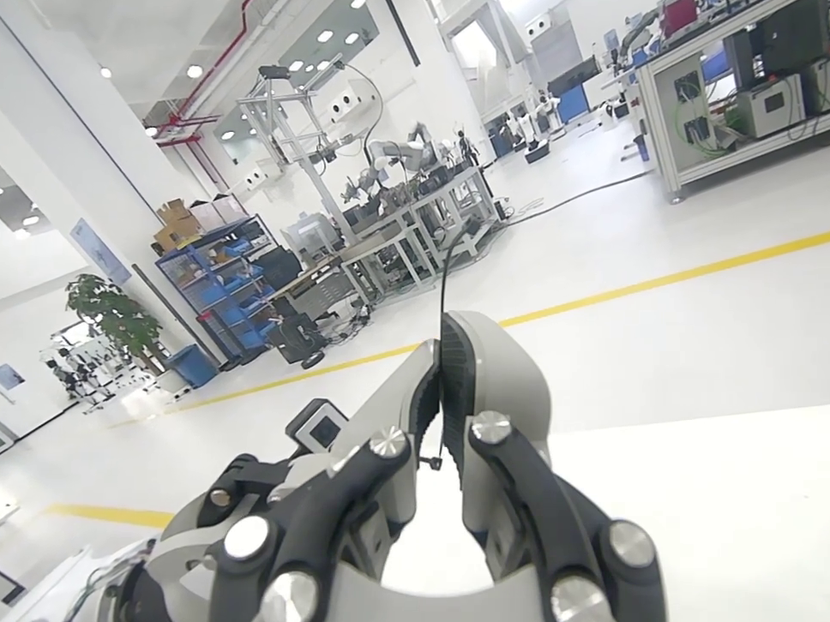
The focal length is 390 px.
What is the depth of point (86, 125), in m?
3.97
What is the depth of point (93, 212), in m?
3.97
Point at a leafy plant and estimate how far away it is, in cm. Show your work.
Position in the image: (94, 297)
Edges: (107, 337), (136, 301)
Size in pixels = sqrt((136 - 107)^2 + (337 - 301)^2) = 46 px
Actual size: about 55.3 cm
Depth = focal length * actual size / size in pixels = 390 * 55.3 / 46 = 468.8 cm
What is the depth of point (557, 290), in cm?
249.2
